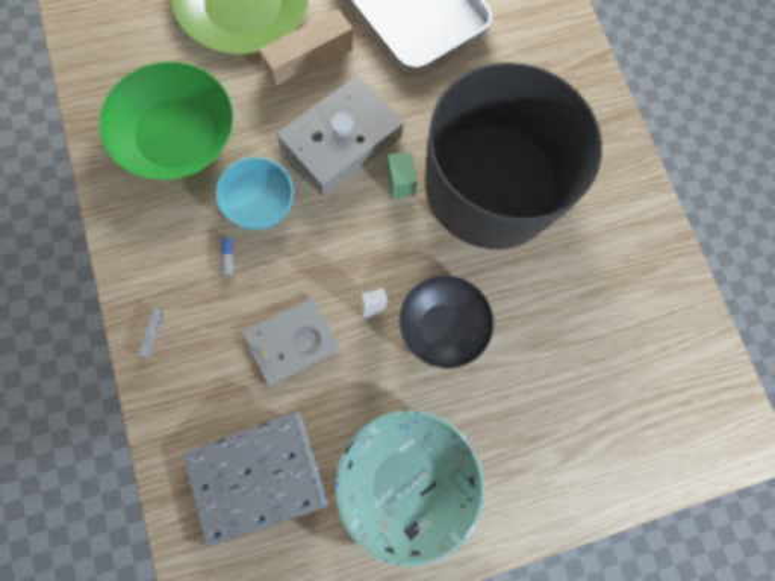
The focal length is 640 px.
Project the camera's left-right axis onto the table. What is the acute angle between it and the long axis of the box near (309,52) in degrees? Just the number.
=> 33
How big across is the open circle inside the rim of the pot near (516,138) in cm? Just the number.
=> 20.6
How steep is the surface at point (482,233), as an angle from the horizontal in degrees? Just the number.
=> 85
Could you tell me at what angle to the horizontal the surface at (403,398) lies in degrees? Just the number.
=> 0
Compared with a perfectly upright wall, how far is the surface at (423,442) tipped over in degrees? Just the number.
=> 53
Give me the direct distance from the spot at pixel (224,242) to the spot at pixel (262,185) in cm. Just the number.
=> 9.8
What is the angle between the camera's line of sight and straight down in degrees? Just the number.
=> 15
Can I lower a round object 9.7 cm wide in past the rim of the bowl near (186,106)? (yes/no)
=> yes
